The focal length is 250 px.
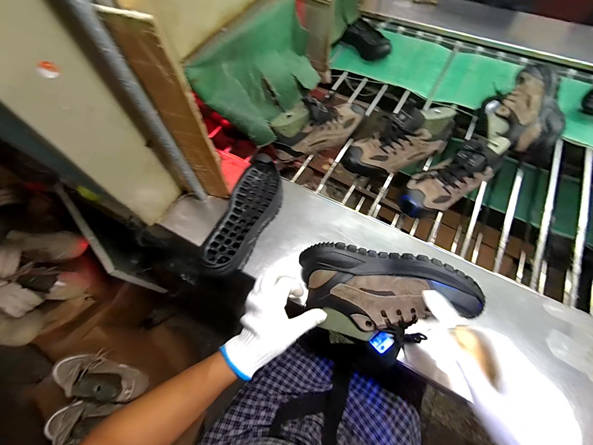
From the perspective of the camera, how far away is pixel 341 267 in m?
0.417

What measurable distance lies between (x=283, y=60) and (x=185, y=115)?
0.375 meters

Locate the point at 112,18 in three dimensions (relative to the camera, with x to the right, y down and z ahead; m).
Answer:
(-0.207, -0.230, 0.287)

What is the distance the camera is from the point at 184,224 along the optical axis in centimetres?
57.7

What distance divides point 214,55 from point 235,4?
11.2 cm

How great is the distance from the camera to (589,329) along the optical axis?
44.9 cm

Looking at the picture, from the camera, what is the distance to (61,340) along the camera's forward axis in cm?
86.0

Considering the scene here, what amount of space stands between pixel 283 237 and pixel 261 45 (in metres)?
0.449

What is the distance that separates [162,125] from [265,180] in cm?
24.3

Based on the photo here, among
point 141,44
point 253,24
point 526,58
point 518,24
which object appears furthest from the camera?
point 518,24

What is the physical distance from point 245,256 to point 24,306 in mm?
691

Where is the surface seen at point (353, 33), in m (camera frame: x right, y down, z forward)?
(0.202, -0.667, 0.897)

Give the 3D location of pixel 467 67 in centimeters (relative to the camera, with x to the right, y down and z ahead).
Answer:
(55.7, -50.5, 83.2)

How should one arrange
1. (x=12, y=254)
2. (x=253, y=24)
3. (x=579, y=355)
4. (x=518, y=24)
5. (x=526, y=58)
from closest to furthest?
1. (x=579, y=355)
2. (x=253, y=24)
3. (x=12, y=254)
4. (x=526, y=58)
5. (x=518, y=24)

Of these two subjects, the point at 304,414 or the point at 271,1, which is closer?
the point at 304,414

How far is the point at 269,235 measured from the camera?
21.57 inches

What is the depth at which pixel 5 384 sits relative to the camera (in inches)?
40.21

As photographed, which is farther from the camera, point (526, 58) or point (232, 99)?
point (526, 58)

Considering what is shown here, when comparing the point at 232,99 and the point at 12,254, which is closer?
the point at 232,99

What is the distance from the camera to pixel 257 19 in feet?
1.874

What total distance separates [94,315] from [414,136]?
1165 millimetres

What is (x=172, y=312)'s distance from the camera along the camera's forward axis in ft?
3.629

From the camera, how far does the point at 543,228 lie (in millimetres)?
572
